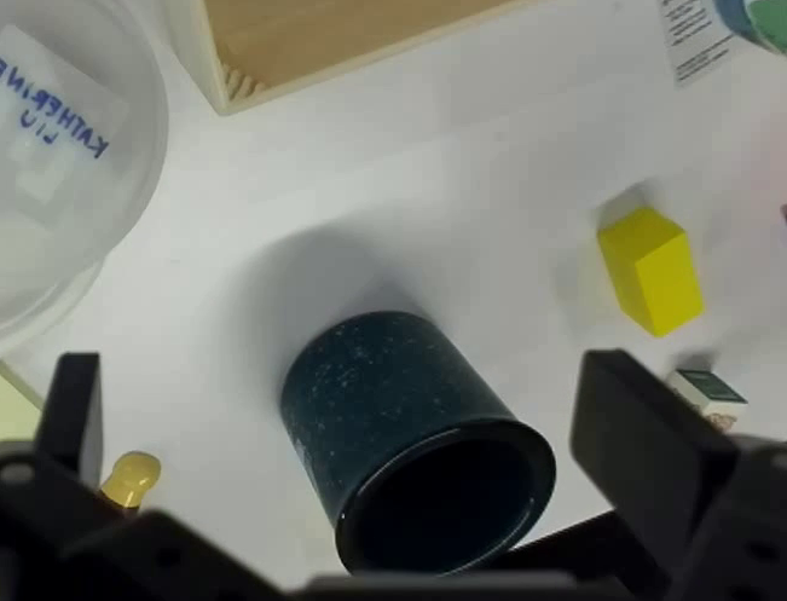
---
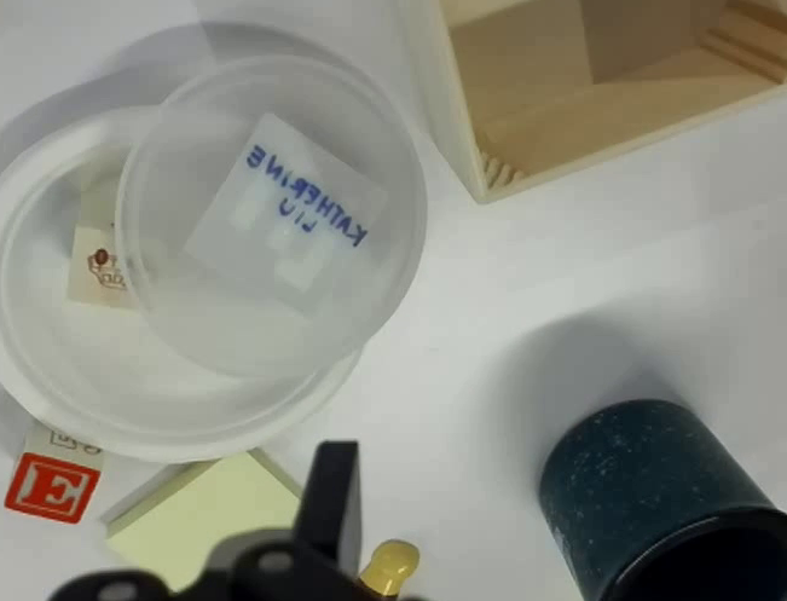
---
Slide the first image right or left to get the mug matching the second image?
Right.

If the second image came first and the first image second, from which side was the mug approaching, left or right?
Right.

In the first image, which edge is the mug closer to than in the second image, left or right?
Left.

